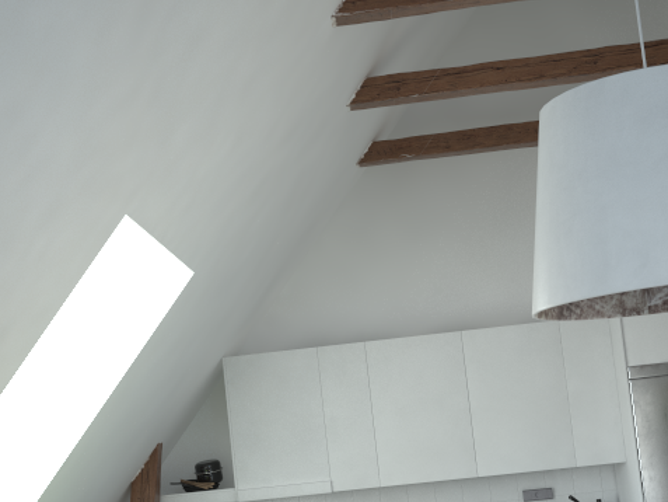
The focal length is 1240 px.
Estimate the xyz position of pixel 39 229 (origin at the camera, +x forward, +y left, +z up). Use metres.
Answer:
(3.75, 0.89, 0.07)

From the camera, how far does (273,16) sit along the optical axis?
4601 millimetres

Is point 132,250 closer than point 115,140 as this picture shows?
No

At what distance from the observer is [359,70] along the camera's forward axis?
6.42 meters

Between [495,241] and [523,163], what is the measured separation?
0.55 metres

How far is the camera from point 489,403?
25.0 feet

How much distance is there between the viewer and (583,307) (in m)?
3.37

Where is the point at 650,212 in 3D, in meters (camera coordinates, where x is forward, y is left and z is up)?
(2.81, -0.70, 0.08)

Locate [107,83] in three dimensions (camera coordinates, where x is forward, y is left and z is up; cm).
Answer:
(357, 65, 47)

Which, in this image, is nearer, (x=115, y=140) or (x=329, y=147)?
(x=115, y=140)

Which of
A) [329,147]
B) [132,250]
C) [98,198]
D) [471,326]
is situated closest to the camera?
[98,198]

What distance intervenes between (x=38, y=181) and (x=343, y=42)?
253cm

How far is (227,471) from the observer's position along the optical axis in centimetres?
810

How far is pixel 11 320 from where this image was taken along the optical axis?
3.98 metres

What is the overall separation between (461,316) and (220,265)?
8.02 ft

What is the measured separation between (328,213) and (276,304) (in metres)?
0.70

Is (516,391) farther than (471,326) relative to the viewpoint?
No

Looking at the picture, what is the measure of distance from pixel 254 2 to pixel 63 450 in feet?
8.09

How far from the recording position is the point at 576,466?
7531 millimetres

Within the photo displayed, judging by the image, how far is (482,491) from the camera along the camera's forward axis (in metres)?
7.99

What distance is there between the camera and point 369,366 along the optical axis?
770cm

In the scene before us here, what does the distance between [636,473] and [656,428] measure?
0.94 ft

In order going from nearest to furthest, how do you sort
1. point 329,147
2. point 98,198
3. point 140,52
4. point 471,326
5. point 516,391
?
point 140,52 < point 98,198 < point 329,147 < point 516,391 < point 471,326
